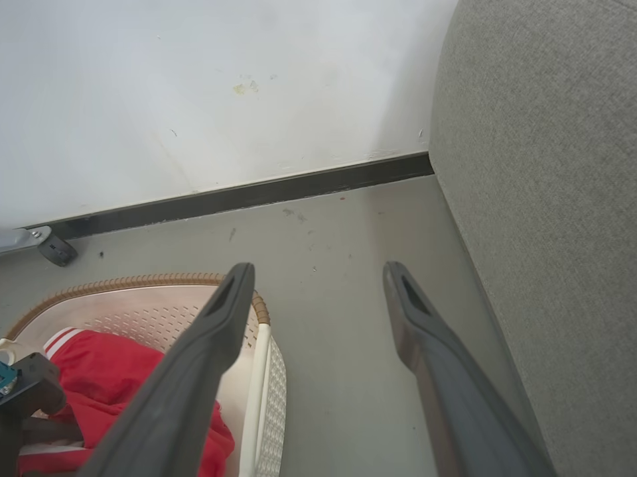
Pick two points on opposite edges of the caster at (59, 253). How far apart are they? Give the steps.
Physical size ≈ 5.5 cm
Endpoints: (45, 240), (70, 262)
Size in the image = √((70 - 45)² + (262 - 240)²) = 33 px
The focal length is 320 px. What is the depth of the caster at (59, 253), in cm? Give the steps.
Distance from the camera = focal length · physical size / size in the image = 320 · 5.5 / 33 = 53.3 cm
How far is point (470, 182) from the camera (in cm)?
29.6
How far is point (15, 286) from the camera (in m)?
0.58
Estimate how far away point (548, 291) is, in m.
0.20
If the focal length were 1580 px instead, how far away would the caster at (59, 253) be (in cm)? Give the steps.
Distance from the camera = focal length · physical size / size in the image = 1580 · 5.5 / 33 = 263.3 cm
